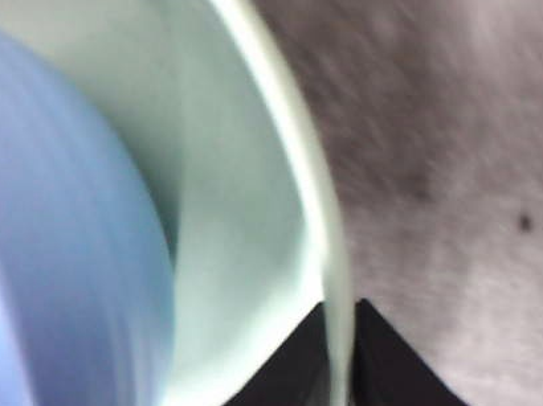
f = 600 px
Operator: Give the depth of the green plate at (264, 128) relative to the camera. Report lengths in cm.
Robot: 12.8 cm
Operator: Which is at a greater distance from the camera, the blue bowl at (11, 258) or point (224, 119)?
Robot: point (224, 119)
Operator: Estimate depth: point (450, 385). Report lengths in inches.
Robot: 5.7 in
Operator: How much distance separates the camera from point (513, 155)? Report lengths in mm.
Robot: 126 mm
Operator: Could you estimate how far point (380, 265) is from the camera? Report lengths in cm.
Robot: 14.6 cm
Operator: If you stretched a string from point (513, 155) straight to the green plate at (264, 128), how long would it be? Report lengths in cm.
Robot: 5.5 cm
